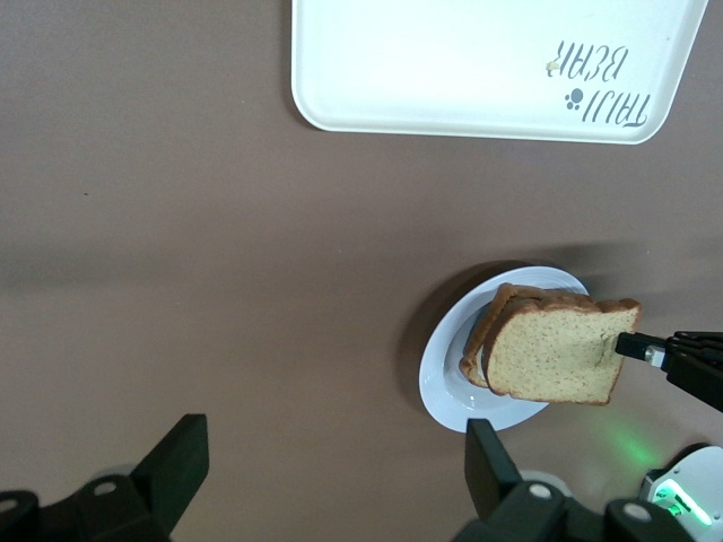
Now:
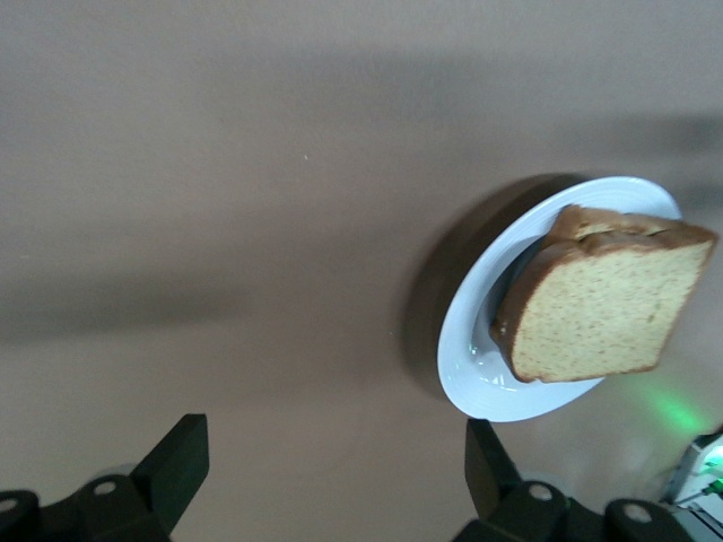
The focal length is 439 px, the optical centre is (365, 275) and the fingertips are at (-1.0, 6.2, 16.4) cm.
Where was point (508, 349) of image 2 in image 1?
[485, 368]
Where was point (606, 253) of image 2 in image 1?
[553, 310]
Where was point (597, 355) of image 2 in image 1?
[554, 383]
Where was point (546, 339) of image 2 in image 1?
[512, 365]
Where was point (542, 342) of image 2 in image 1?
[510, 367]
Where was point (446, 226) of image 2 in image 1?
[428, 291]
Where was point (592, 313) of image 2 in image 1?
[547, 351]
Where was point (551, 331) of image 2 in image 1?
[516, 359]
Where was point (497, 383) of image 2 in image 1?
[468, 404]
